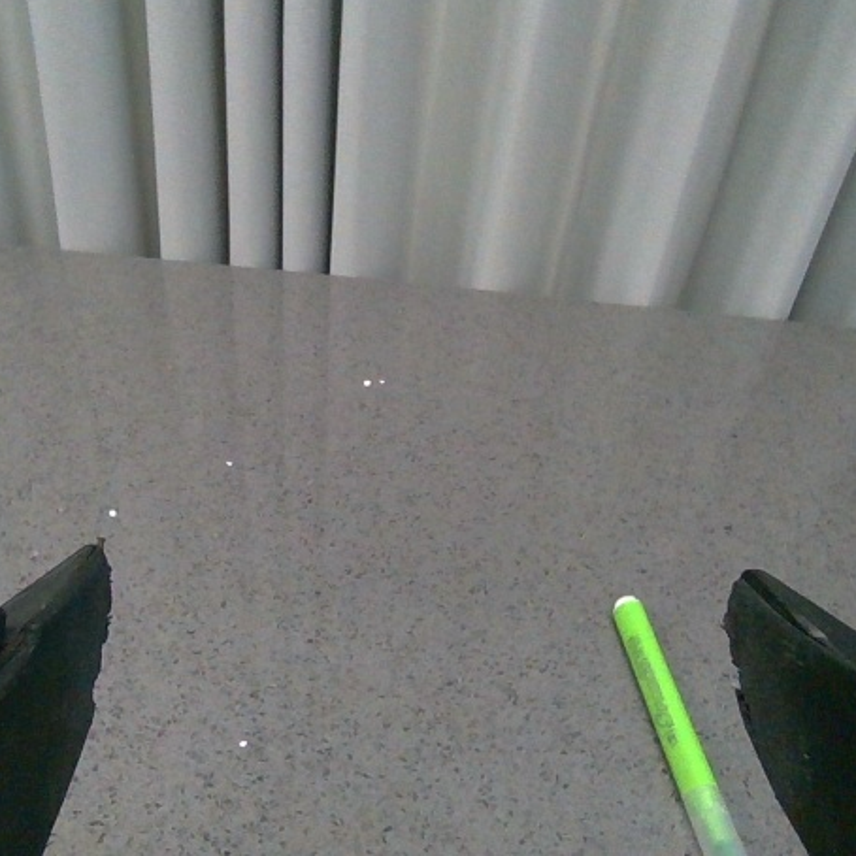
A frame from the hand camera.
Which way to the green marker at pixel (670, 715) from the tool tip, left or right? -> right
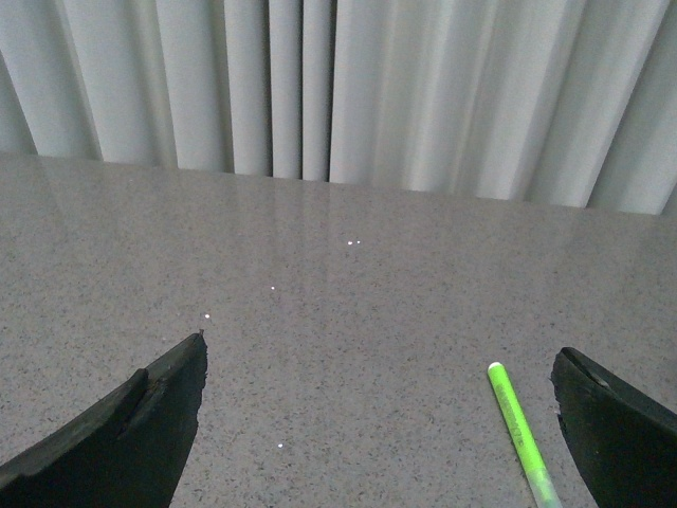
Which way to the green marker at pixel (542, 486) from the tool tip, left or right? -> right
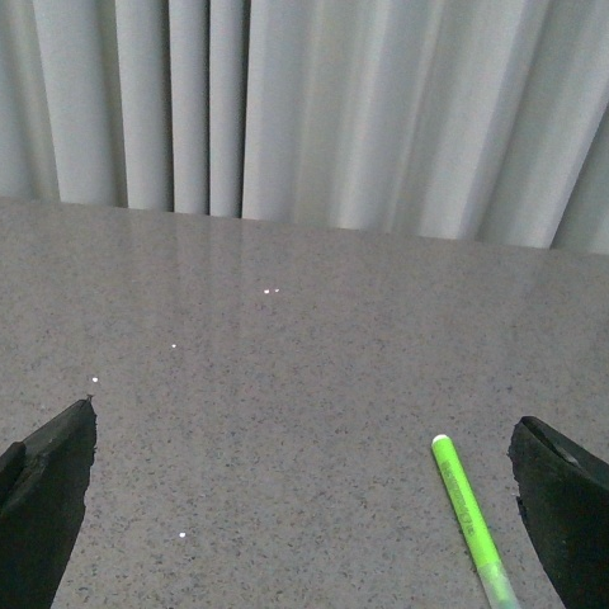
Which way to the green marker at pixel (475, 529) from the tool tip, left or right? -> right
